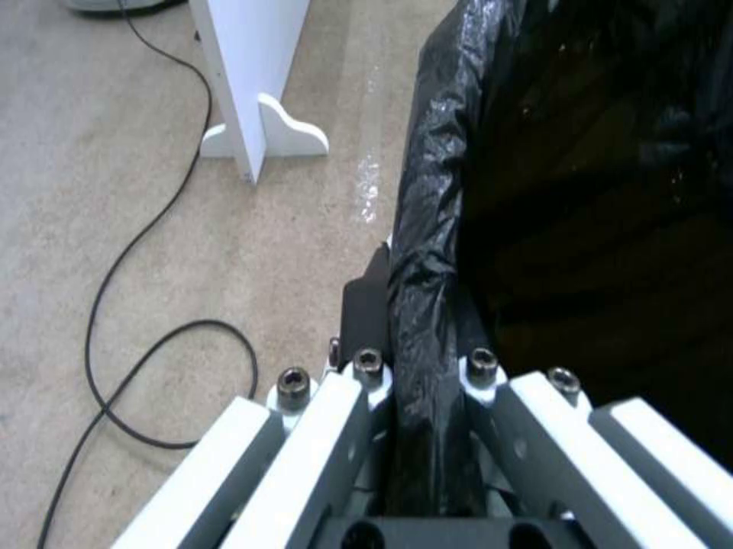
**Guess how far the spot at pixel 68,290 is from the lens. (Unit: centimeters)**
Depth: 68.1 cm.

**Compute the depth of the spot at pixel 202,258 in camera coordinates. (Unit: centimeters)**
I'd estimate 70.3 cm.

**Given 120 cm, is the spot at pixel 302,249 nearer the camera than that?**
yes

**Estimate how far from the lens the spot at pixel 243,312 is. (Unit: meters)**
About 0.640 m from the camera.

